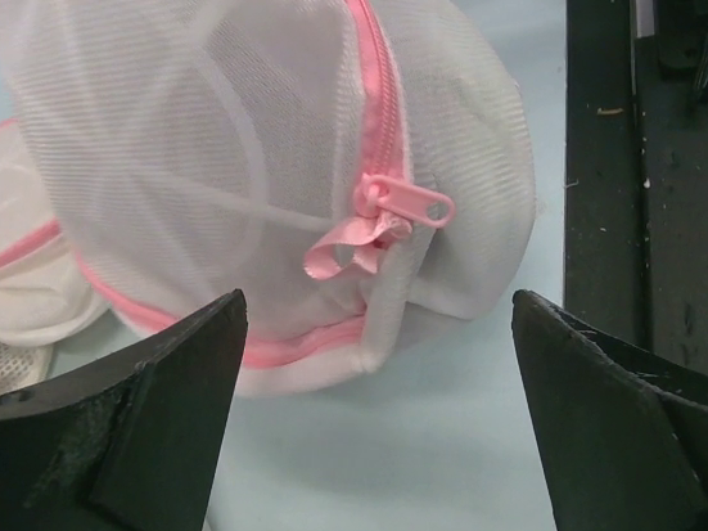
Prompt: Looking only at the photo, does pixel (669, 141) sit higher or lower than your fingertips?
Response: Pixel (669, 141) is higher in the photo.

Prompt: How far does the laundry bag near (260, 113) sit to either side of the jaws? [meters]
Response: Just about 0.031 m left.

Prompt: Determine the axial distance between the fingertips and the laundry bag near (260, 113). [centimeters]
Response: Something like 3.0 cm.

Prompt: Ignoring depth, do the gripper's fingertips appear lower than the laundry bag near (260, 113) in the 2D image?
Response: Yes.

